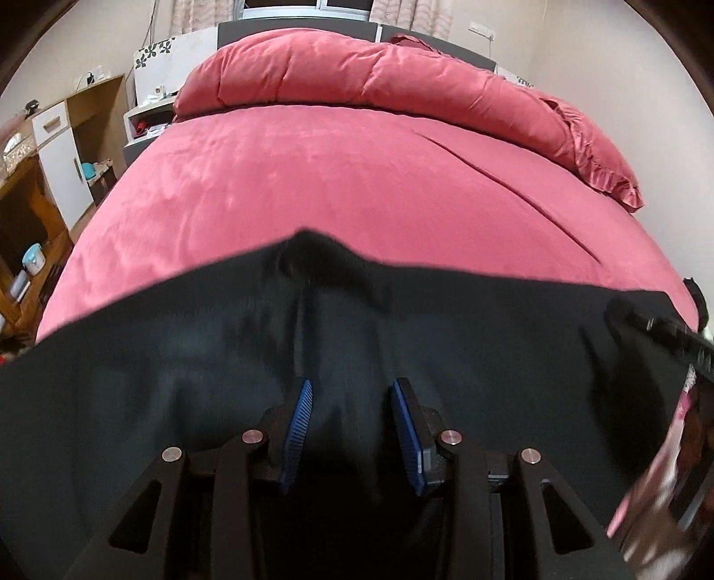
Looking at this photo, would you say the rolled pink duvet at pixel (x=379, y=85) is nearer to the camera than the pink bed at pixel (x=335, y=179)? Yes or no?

no

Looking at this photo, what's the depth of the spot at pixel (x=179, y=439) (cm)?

9.8

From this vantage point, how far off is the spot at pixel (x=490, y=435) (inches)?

4.5

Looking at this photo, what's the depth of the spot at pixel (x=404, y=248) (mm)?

215

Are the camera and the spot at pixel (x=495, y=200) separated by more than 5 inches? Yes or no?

yes

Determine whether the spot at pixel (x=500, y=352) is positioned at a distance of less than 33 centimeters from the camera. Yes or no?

yes

